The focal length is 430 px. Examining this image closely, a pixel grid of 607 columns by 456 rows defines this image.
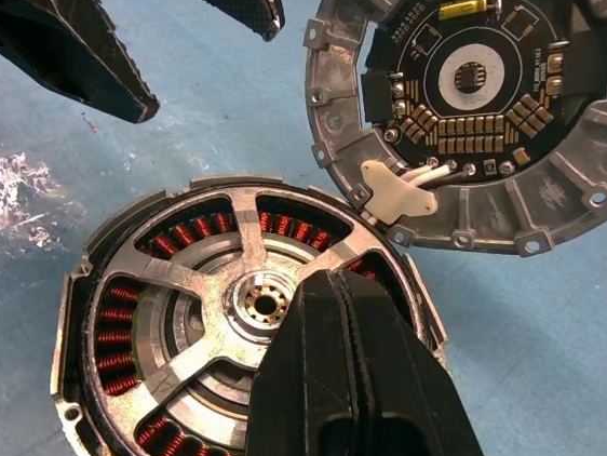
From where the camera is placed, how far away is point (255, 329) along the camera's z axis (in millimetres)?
103

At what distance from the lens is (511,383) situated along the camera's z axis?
149 mm

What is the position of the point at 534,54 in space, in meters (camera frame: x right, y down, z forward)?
(0.055, -0.042, 0.105)

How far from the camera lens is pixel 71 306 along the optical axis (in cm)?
9.9

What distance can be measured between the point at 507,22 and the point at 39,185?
167 mm

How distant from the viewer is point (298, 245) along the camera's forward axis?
5.03 inches

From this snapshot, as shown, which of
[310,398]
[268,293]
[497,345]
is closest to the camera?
[310,398]

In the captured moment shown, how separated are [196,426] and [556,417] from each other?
124 mm

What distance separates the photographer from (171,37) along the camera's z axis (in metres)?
0.249

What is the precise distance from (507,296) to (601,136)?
87 millimetres

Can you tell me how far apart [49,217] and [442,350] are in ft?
0.468

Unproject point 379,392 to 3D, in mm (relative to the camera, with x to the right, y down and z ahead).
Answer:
(11, 24, 61)

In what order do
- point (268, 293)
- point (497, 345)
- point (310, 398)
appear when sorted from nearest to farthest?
point (310, 398) < point (268, 293) < point (497, 345)

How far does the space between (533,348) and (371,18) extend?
0.129 meters

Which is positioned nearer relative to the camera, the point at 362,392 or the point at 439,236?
the point at 362,392

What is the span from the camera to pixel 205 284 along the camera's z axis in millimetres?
108

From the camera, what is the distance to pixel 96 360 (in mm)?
93

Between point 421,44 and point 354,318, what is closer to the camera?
point 354,318

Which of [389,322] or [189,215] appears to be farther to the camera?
[189,215]

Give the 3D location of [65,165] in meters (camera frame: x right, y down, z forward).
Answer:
(-0.099, -0.026, 0.171)

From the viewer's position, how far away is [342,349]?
69 millimetres

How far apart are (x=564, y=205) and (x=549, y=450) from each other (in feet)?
0.281

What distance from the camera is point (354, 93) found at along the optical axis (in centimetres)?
12.7
